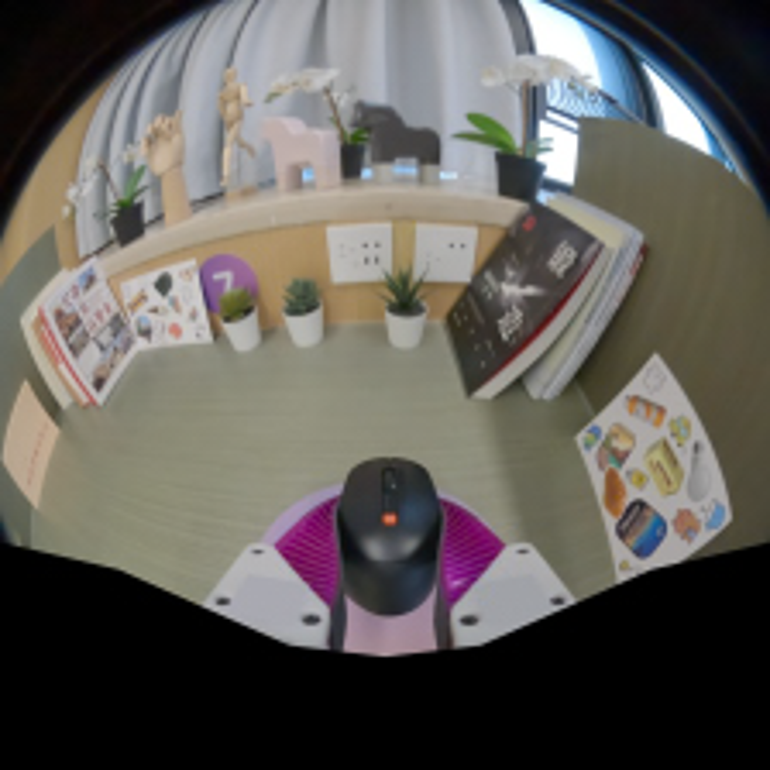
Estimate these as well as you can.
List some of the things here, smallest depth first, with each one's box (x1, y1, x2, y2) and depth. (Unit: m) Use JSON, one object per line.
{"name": "black hardcover book", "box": [447, 203, 605, 399], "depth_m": 0.308}
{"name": "pink horse figurine", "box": [261, 117, 340, 192], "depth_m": 0.337}
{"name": "black horse figurine", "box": [351, 100, 440, 179], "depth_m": 0.347}
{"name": "white power socket", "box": [327, 223, 392, 285], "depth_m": 0.395}
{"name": "white power socket", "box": [412, 223, 478, 282], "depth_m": 0.398}
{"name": "purple round sign", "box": [199, 254, 258, 313], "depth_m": 0.403}
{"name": "small potted succulent", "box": [220, 289, 261, 351], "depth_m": 0.405}
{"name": "small potted succulent", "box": [282, 278, 323, 347], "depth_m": 0.412}
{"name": "small potted succulent", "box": [382, 268, 426, 351], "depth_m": 0.413}
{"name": "sticker sheet", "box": [120, 261, 213, 347], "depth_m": 0.419}

